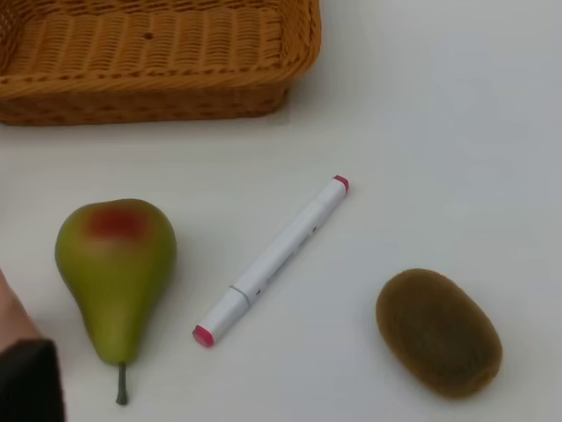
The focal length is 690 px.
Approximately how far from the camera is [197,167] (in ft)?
1.72

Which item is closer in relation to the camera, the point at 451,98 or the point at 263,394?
the point at 263,394

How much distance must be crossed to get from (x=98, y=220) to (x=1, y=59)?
27.7 cm

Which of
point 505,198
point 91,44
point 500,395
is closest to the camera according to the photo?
point 500,395

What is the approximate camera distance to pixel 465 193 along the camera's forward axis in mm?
486

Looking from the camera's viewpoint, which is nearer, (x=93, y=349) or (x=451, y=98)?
(x=93, y=349)

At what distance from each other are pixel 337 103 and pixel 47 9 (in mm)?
294

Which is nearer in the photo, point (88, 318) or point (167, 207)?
point (88, 318)

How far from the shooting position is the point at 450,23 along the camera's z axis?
2.012 feet

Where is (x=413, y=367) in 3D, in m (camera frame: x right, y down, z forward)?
(0.072, 0.084, 0.379)

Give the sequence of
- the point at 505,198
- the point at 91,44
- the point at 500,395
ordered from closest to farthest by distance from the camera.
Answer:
the point at 500,395
the point at 505,198
the point at 91,44

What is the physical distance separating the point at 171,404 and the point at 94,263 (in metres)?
0.09

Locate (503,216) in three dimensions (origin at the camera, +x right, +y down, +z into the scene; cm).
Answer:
(15.1, 0.4, 46.9)

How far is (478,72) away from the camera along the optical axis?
0.57 m

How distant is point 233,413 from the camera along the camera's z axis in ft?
1.30

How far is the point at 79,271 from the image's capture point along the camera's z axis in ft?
1.31

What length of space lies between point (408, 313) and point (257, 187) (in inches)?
6.51

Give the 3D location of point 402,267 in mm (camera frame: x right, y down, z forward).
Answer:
(79, 37, 450)

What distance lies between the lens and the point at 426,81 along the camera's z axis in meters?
0.57

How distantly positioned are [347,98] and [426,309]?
0.23 meters

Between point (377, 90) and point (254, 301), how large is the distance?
0.22 meters

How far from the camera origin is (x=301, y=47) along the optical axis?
1.731 ft

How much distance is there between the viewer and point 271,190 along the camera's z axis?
19.80 inches
